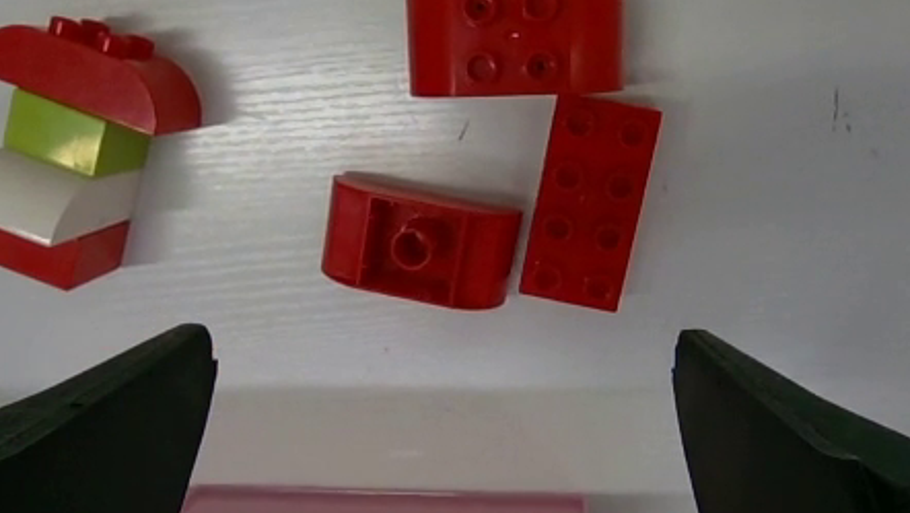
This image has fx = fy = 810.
Toward the flat plate at (589,202) in the image: is the arch at (515,33) moved up or down?
[A] down [B] up

A

Looking at the picture, would you say the flat plate at (589,202) is left or right of the rounded brick at (418,240)?
[A] right [B] left

A

To reach the rounded brick at (418,240), which vertical direction in the picture must the arch at (515,33) travel?
[A] up [B] down

B

Estimate the width of the flat plate at (589,202): is it below 7 centimetres?
[A] Yes [B] No

A

